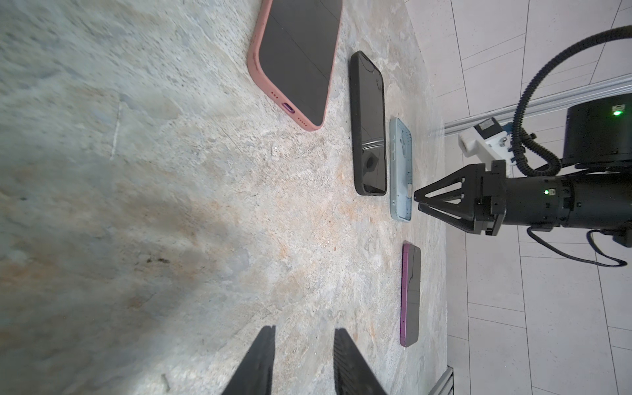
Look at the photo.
**Question:** Is the purple phone at (411, 254) most distant from the left or right edge of the photo?
**Answer:** Left

**Question:** Relative to the purple phone at (411, 254), does the gripper go away from or toward it when sliding slightly left in the camera's view?
**Answer:** Away from

